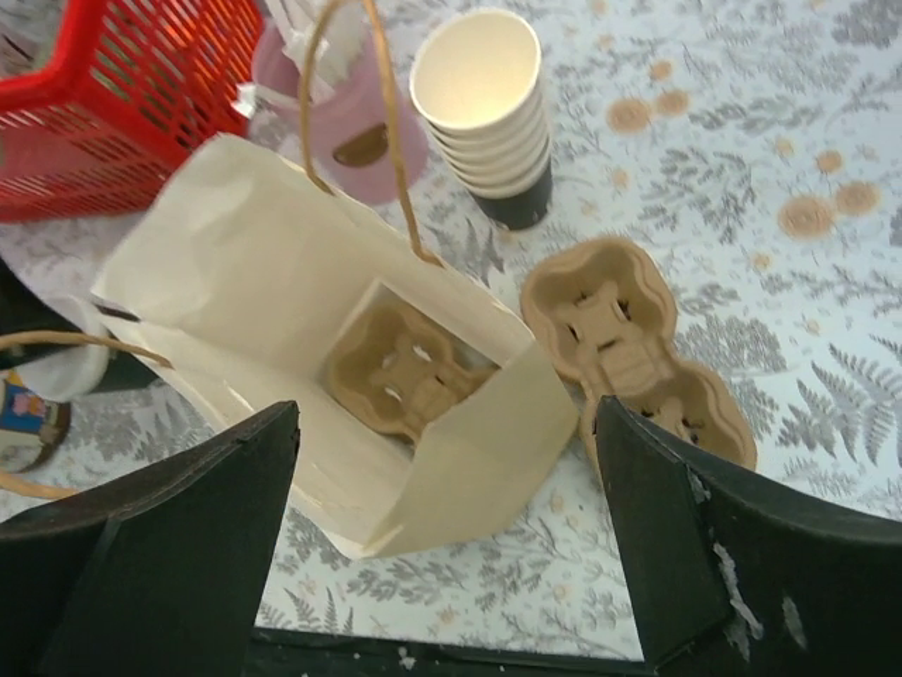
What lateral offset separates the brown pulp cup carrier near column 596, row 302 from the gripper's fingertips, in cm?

12.1 cm right, approximately.

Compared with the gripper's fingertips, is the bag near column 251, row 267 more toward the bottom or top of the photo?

The bag near column 251, row 267 is closer to the top edge than the gripper's fingertips.

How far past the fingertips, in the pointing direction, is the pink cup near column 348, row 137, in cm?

36.0 cm forward.

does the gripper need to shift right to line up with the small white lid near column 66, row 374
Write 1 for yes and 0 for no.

0

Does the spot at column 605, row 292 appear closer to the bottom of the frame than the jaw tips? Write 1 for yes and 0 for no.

0.

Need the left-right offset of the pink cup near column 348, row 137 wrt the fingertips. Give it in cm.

Something like 8.9 cm left.

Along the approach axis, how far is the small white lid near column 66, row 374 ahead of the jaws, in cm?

The small white lid near column 66, row 374: 17.6 cm.

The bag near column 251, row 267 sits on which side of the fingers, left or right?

Going by the photo, left.

